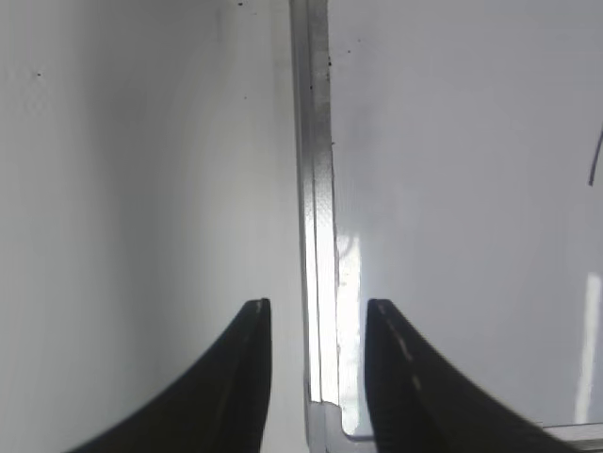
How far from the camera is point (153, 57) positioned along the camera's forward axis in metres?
0.25

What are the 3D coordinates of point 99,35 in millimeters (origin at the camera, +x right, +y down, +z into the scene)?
(-108, -94, 251)

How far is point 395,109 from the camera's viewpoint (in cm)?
25.9

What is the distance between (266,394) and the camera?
109 millimetres

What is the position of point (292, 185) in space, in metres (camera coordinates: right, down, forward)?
(-0.005, -0.015, 0.265)

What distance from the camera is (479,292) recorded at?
27.6 cm

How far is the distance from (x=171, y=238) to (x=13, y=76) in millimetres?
120

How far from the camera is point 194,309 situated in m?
0.27

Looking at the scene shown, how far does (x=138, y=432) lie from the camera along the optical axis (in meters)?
0.07

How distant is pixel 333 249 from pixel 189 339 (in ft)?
0.33

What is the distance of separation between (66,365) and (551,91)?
32.0cm

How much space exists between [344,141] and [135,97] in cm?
11.8

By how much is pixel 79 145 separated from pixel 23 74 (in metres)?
0.05

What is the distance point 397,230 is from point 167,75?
15.5cm

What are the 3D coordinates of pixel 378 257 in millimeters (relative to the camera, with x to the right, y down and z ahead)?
(45, 27, 271)

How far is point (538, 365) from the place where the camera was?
0.28m

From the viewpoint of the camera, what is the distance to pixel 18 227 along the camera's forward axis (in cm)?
26.2

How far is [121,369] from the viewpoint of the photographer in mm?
276
